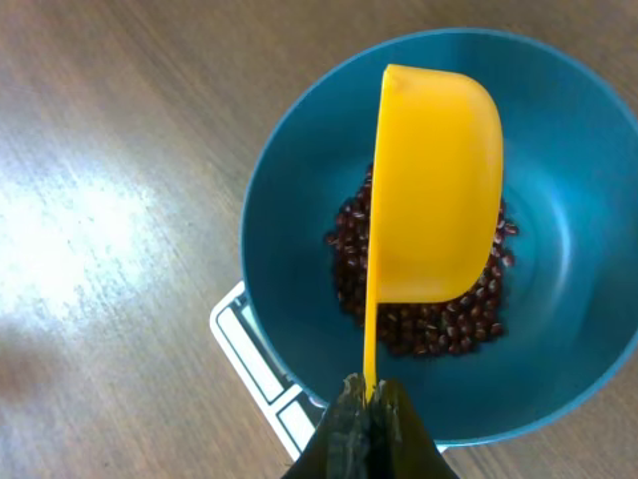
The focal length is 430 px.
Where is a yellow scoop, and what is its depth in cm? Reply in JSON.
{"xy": [439, 139], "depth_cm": 10.4}
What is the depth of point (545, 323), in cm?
20.4
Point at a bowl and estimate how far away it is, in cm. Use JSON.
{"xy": [584, 181], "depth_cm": 19.5}
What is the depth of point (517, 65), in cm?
18.8
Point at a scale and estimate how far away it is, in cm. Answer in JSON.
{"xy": [291, 411], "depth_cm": 25.7}
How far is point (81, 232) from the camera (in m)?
0.34
